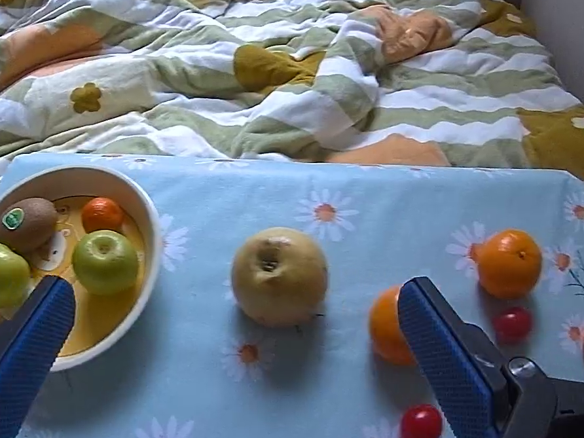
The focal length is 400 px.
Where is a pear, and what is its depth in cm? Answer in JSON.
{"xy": [281, 268], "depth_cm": 25.6}
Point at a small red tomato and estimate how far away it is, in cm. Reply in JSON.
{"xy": [422, 421], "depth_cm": 20.3}
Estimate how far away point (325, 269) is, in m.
0.268
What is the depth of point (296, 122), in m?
0.591
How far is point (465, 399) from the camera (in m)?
0.067
